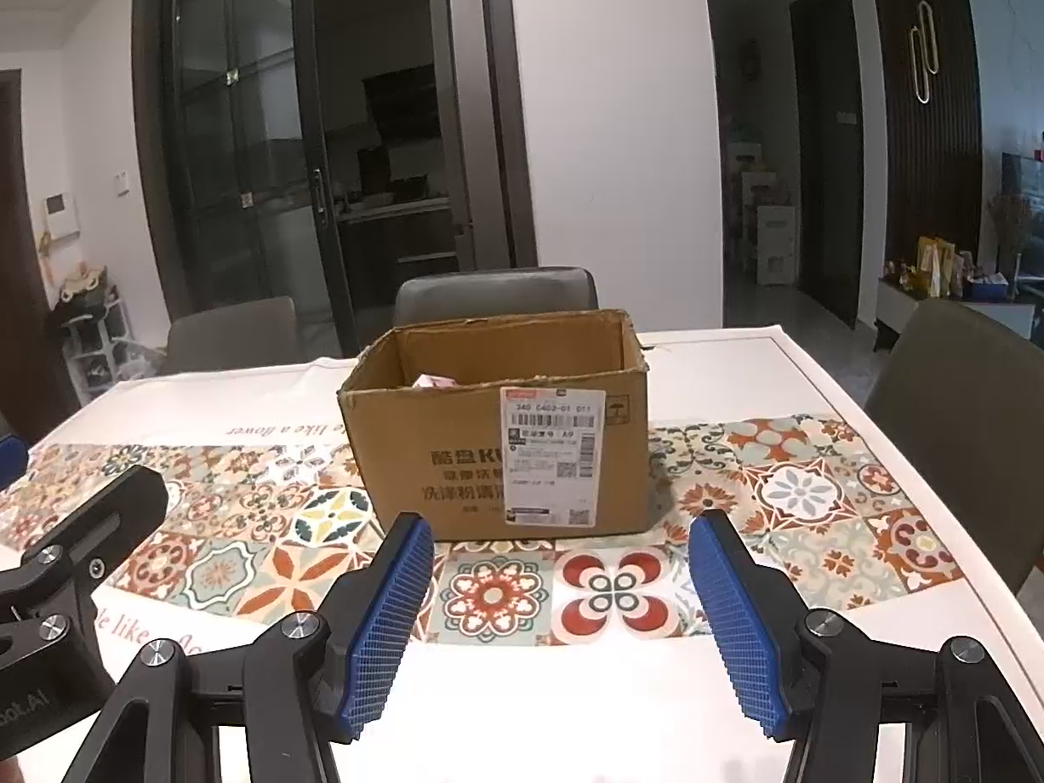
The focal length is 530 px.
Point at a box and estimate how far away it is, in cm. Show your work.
Pixel: (534, 447)
Opposite edges: (349, 438), (647, 420)
Span in the image = √((647 − 349)² + (438 − 420)²) = 299 px
Actual span ≈ 23.1 cm
Depth = focal length × actual span / span in the image = 530 × 23.1 / 299 = 40.9 cm
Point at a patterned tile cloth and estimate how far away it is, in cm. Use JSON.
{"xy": [260, 527], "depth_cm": 46.7}
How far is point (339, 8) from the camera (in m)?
2.667
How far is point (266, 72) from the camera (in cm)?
146.5
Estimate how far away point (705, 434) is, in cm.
56.5
